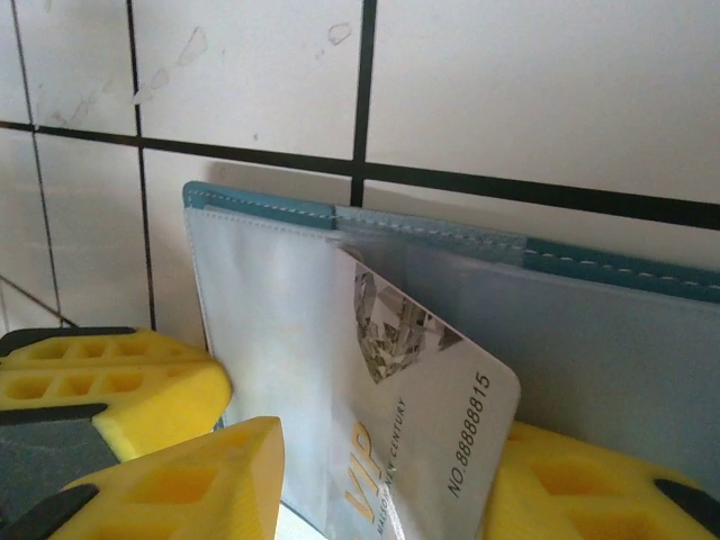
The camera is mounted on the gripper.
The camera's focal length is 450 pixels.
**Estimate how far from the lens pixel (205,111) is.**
13.6 cm

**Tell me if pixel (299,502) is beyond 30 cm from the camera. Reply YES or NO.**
NO

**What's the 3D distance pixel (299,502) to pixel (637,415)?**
10.4 cm

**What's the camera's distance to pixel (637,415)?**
8.1 cm

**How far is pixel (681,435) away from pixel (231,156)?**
12.7 cm

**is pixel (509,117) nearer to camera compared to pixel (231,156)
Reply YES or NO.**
YES

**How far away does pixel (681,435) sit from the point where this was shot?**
7.7 cm

